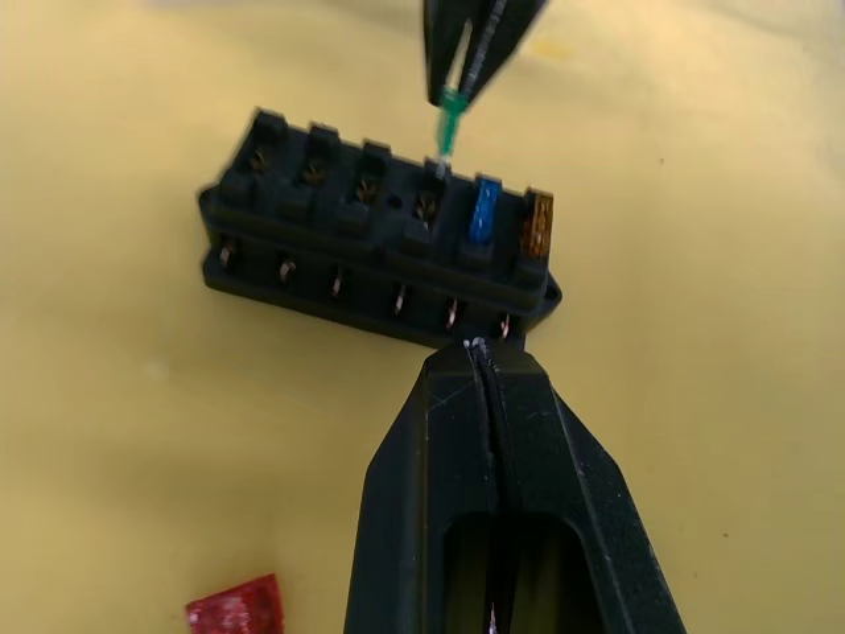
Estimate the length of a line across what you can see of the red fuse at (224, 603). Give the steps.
Real size ≈ 1.8 cm
Opposite edges: (190, 603), (280, 603)
Apparent size = 280 - 190 = 90 px
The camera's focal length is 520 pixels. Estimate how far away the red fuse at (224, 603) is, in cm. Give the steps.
Depth = focal length · real size / apparent size = 520 · 1.8 / 90 = 10.4 cm
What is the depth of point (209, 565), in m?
0.114
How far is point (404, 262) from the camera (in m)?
0.134
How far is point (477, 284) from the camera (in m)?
0.136
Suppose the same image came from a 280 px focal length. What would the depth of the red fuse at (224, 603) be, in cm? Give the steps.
Depth = focal length · real size / apparent size = 280 · 1.8 / 90 = 5.6 cm
